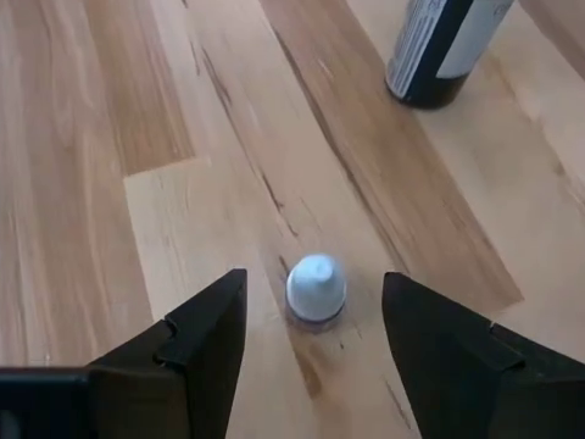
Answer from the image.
How much more distant than the tiny food coloring bottle at (316, 290) is the larger dark bottle at (444, 44) in centimeters?
Looks like 4.8 cm.
Compared with the point at (397, 274), is the point at (453, 162) farther from the camera?
Yes.
Say the depth of the point at (53, 249). Measure in centimeters.
Looks like 14.7 cm.
Distance of the point at (217, 28) from the lens in centimeters?
The point at (217, 28) sits about 19.6 cm away.
Would you say the point at (531, 289) sits under 30 cm away from the camera?
Yes.
What is the depth value of the point at (178, 44) in centimeters?
Its depth is about 19.1 cm.
Can you tell if the point at (17, 240) is more than 30 cm away from the camera?
No.
